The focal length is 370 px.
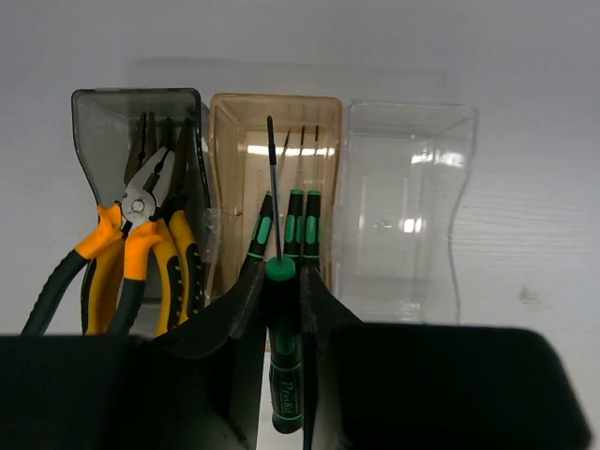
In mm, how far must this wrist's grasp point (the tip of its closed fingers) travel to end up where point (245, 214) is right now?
148

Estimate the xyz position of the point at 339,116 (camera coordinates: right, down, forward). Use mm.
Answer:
(26, -68, 218)

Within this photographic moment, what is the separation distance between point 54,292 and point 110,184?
8.0cm

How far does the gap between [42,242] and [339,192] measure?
0.25 meters

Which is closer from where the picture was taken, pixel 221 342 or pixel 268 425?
pixel 221 342

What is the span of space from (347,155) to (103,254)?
185 mm

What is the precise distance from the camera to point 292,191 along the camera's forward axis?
0.28m

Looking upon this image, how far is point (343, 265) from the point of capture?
0.29m

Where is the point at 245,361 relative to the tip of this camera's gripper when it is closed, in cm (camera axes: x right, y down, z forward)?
(-0.7, 1.4, -6.2)

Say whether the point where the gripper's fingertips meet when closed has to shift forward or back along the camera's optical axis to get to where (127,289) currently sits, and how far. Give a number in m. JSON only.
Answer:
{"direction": "forward", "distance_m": 0.068}

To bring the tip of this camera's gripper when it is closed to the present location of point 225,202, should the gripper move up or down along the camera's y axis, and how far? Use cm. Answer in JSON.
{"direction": "up", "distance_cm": 3.8}

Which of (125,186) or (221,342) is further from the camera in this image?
(125,186)

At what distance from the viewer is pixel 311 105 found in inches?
8.84

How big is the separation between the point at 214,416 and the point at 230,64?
0.27 m

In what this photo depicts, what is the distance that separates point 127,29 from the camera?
0.925 ft

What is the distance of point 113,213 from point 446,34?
26.9 cm

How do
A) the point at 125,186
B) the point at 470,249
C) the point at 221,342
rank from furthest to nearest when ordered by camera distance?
the point at 470,249 > the point at 125,186 > the point at 221,342

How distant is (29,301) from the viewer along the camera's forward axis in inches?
11.93

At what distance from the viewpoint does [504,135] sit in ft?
0.92

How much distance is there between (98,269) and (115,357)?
223mm

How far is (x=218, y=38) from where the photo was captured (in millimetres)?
280

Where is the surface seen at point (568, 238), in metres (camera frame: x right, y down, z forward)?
(0.213, 0.006, 0.283)

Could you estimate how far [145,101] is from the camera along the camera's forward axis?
0.779ft

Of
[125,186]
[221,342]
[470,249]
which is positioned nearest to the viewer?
[221,342]

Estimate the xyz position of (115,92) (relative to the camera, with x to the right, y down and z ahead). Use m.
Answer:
(-0.110, -0.085, 0.222)

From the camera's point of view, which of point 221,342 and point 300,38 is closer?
point 221,342

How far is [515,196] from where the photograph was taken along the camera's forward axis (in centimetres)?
28.2
